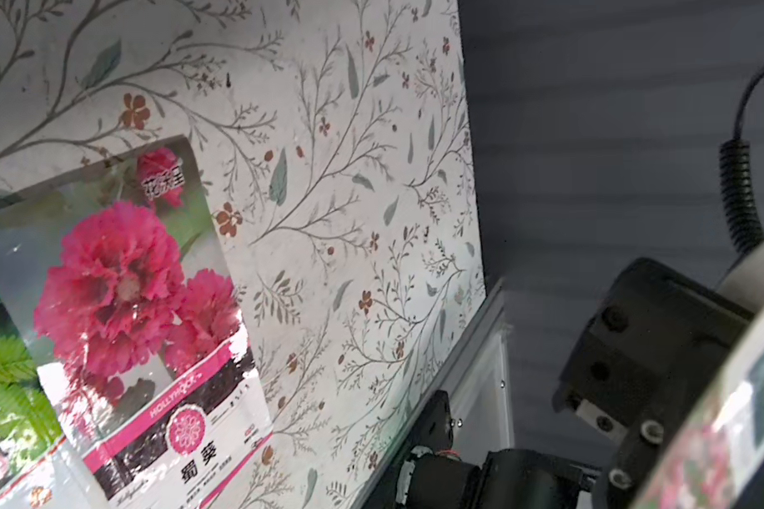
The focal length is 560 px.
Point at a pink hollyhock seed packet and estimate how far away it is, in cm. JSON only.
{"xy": [98, 252], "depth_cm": 24.3}
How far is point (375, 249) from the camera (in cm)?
45.4
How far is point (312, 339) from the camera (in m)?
0.39
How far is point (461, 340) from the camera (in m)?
0.63
